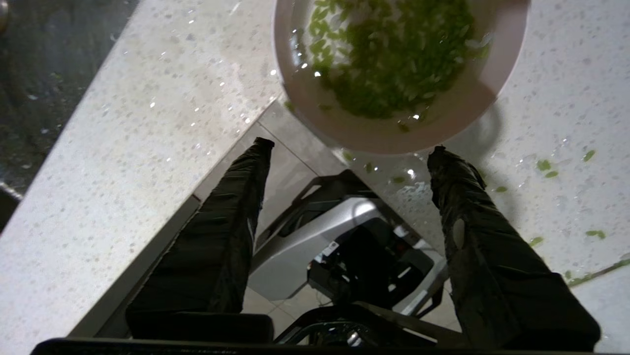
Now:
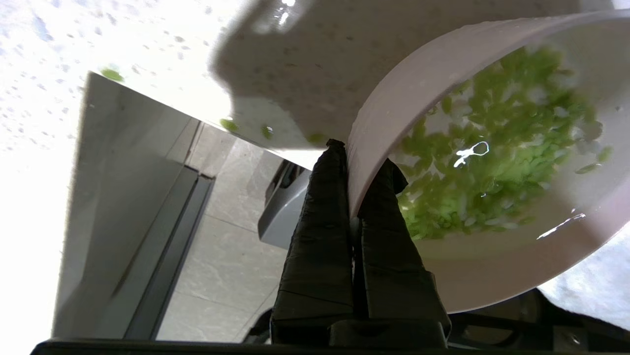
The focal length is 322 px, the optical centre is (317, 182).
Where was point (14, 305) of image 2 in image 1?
[125, 250]
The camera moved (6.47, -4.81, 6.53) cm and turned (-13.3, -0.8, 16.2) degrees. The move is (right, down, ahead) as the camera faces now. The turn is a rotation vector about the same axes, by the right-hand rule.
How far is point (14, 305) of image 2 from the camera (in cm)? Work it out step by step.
In image 1: (125, 250)
Lens distortion: small
With the camera's turn undone = (125, 250) rotated by (13.3, 0.8, -16.2) degrees = (153, 223)
Parallax in x = 153 − 14 = 139 px
Pixels from centre = 153 − 317 = -164 px
Depth = (focal length × move right − pixels from centre × move ahead) / parallax = (322 × 6.47 − (-164) × 6.53) / 139 = (2083.34 − (-1070.92)) / 139 = 3154.26 / 139 = 22.7 cm
